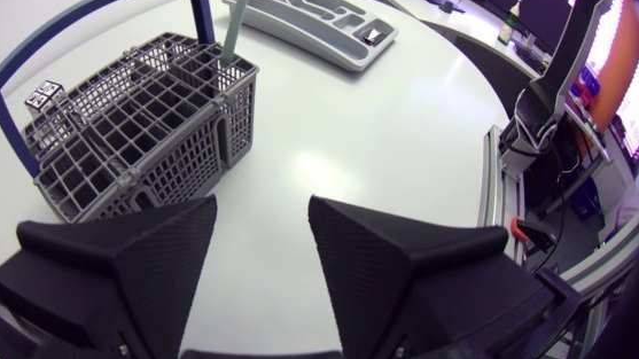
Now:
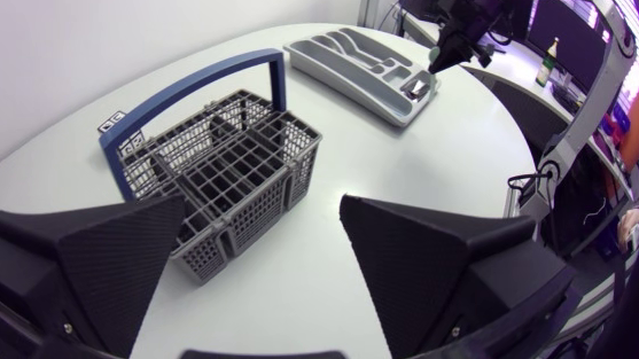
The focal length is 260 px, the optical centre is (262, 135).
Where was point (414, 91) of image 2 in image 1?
[369, 38]
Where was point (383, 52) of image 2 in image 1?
[333, 2]
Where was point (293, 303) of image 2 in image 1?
[245, 281]
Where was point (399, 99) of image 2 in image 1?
[354, 44]
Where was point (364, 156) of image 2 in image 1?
[316, 103]
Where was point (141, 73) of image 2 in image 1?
[76, 44]
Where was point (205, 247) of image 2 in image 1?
[118, 213]
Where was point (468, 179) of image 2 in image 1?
[439, 126]
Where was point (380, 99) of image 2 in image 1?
[332, 44]
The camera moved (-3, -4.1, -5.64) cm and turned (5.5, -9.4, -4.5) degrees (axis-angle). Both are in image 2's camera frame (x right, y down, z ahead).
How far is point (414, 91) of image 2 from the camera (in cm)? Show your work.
Match in image 1: (369, 38)
Lens distortion: too large to triangulate
Estimated depth ≈ 58.1 cm
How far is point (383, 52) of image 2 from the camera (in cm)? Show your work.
Match in image 1: (333, 2)
Lens distortion: too large to triangulate
Estimated depth ≈ 68.7 cm
